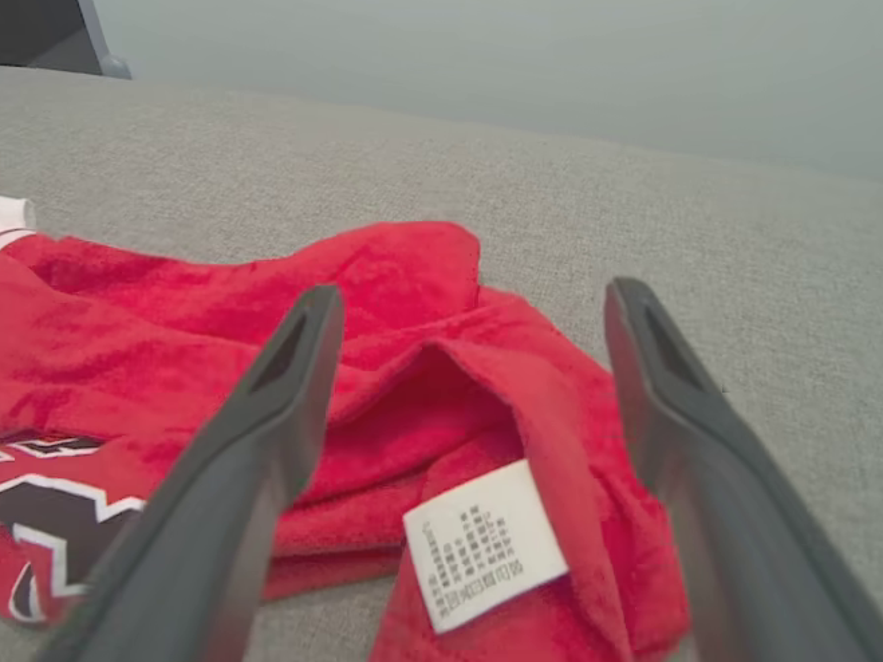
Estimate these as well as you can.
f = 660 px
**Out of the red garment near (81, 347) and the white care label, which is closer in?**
the white care label

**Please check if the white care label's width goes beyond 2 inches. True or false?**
false

